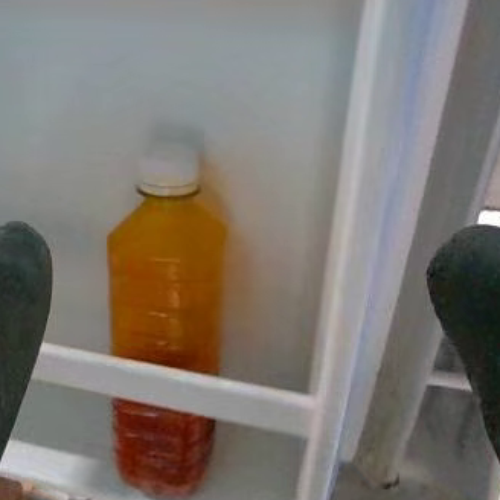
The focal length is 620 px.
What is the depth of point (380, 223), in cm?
23.9
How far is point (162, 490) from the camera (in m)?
0.380
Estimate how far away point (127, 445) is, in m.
0.367
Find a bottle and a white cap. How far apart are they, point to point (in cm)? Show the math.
Bottle: pixel (165, 250), depth ≈ 29.9 cm
White cap: pixel (168, 168), depth ≈ 29.6 cm
Difference across the image ≈ 4.0 cm
Depth difference = 29.9 - 29.6 = 0.3 cm
Total distance = sqrt(difference across the image^2 + depth difference^2) = sqrt(4.0^2 + 0.3^2) = 4.0 cm
